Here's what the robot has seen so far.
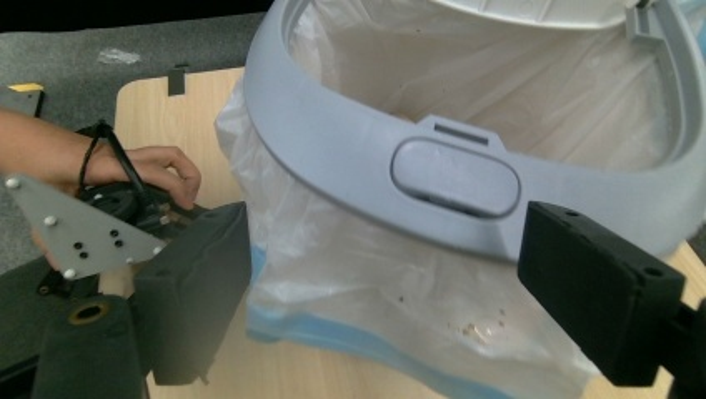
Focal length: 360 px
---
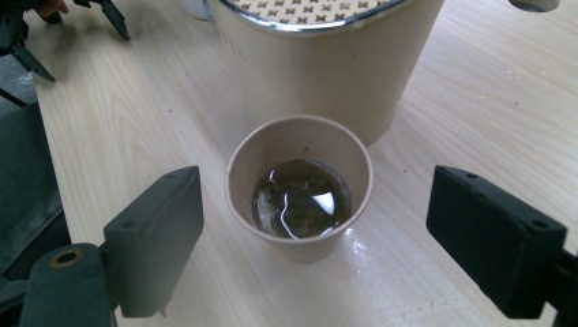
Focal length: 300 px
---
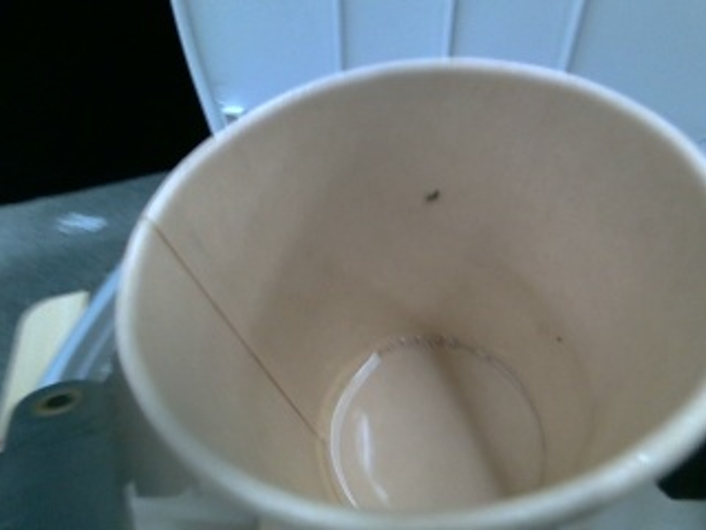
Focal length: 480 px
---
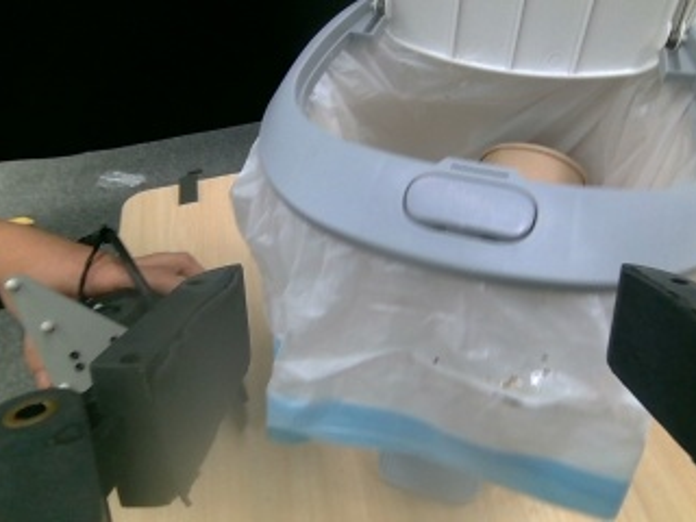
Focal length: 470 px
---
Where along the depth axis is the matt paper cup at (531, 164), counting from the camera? 28.2 centimetres.
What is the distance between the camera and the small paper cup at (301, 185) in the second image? 18.6 centimetres.
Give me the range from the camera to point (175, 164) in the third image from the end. 25.9 centimetres.
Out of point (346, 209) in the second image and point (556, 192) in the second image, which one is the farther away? Point (556, 192) in the second image.
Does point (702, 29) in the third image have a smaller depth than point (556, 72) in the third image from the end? Yes.
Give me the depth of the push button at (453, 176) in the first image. 11.6 centimetres.
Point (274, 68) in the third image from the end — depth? 16.5 centimetres.
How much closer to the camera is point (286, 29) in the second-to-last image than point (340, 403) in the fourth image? 5.0 centimetres.
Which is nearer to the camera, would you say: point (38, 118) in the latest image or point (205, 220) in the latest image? Point (205, 220) in the latest image.
